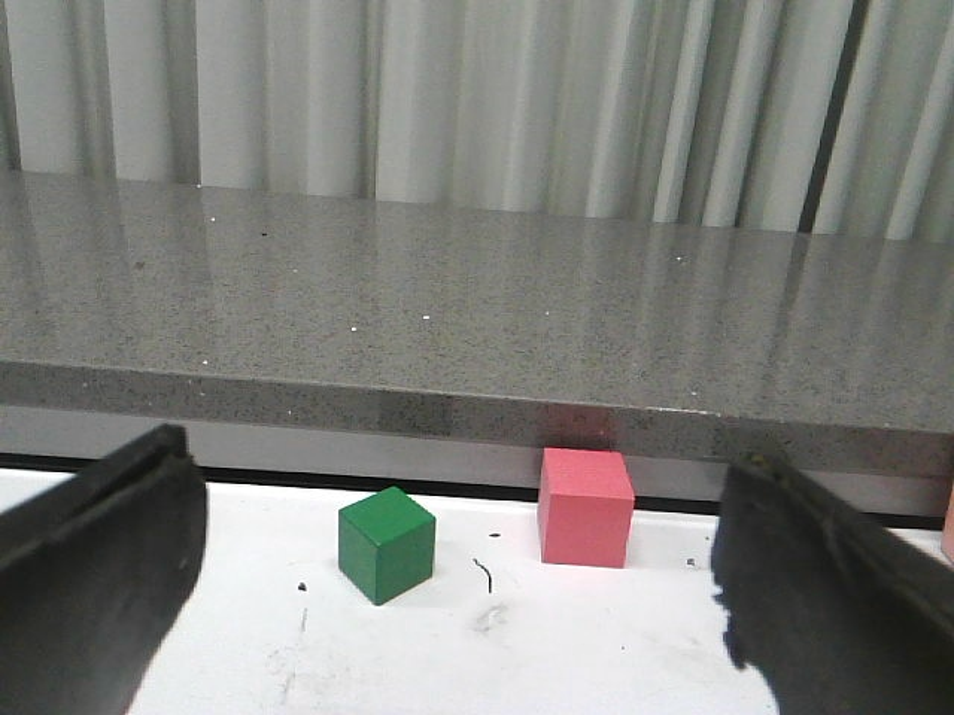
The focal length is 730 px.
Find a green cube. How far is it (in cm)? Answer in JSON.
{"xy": [385, 529], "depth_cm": 47.5}
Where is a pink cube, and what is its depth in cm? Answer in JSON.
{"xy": [585, 510], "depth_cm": 51.0}
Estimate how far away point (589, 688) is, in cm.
43.2
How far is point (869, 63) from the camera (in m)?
1.057
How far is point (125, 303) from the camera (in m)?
0.680
